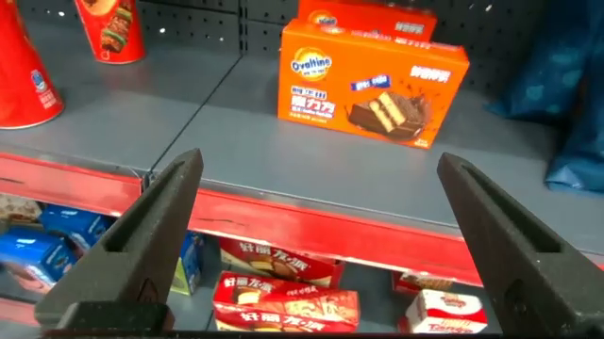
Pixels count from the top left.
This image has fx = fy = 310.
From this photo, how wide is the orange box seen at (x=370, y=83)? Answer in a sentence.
The real-world width of the orange box seen at (x=370, y=83) is close to 0.101 m.
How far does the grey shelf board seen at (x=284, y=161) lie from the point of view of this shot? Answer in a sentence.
From the viewpoint of this photo, the grey shelf board seen at (x=284, y=161) is 0.300 m away.
